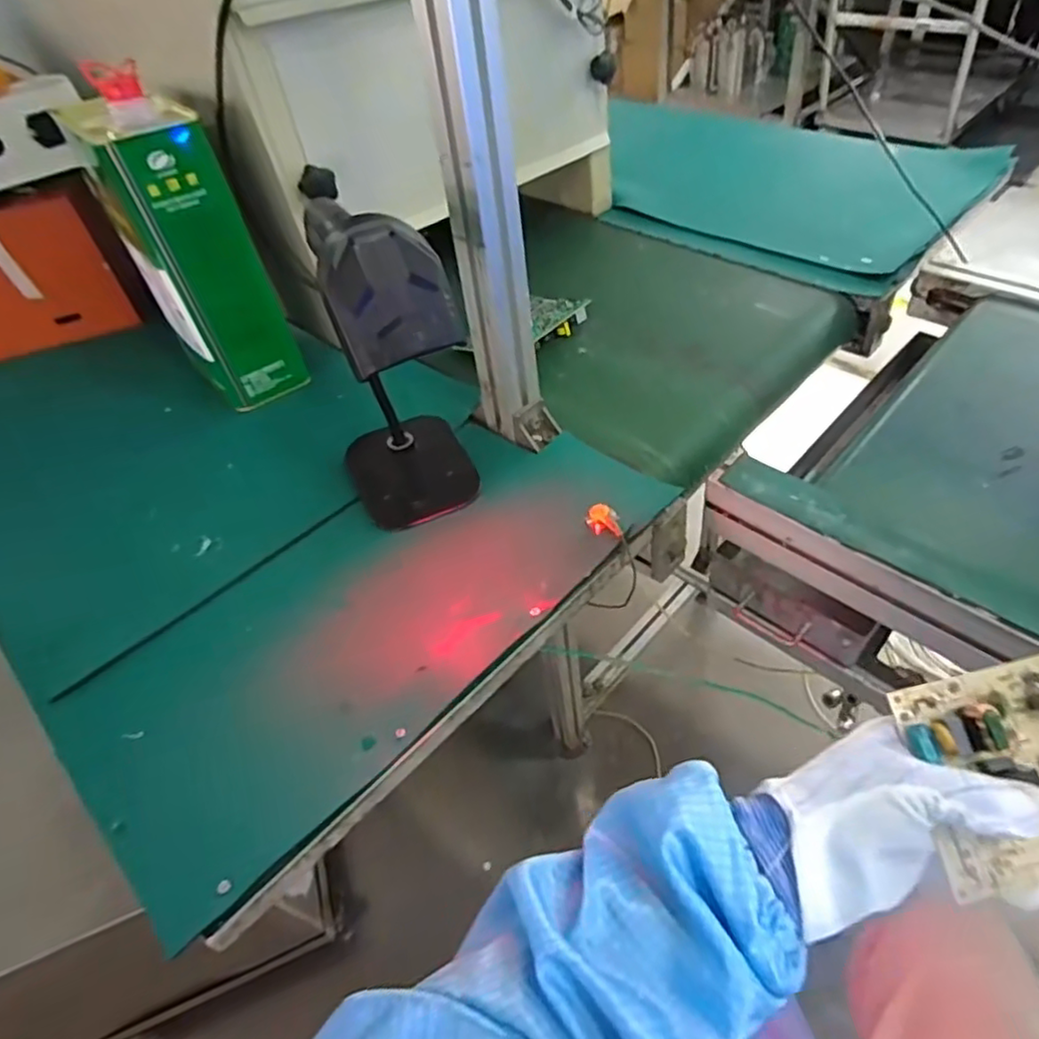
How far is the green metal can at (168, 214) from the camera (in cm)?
62.8
